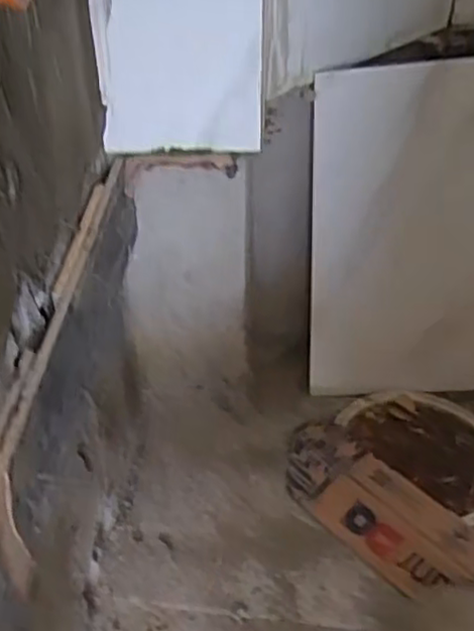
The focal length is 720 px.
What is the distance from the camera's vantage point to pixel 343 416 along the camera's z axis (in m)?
0.891

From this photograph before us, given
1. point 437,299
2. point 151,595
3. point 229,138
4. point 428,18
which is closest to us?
point 229,138

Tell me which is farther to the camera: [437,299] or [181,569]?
[437,299]

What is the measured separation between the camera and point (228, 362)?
0.850 meters

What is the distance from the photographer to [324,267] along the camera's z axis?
892mm

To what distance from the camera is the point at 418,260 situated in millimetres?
878

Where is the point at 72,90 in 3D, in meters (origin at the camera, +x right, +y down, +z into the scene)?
(-0.126, -0.171, 0.551)

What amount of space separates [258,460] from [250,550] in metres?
0.124

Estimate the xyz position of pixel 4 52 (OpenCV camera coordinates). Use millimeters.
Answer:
(-135, -152, 417)

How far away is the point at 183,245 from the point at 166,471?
0.885ft

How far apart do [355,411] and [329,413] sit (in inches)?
1.57

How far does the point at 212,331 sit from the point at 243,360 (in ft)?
0.196

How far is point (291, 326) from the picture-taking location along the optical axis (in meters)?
0.935

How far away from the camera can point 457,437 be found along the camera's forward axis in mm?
873

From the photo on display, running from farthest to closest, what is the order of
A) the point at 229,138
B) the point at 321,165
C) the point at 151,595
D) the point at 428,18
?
the point at 428,18
the point at 321,165
the point at 151,595
the point at 229,138

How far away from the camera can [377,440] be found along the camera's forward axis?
86.8 cm

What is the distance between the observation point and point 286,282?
89.8 centimetres

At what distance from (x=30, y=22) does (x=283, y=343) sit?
22.19 inches

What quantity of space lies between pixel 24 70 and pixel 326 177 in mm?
421

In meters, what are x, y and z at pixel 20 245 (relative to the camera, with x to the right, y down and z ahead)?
(-0.141, -0.046, 0.461)

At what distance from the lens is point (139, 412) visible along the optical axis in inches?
34.52

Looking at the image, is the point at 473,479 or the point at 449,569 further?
the point at 473,479

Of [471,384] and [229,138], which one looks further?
[471,384]
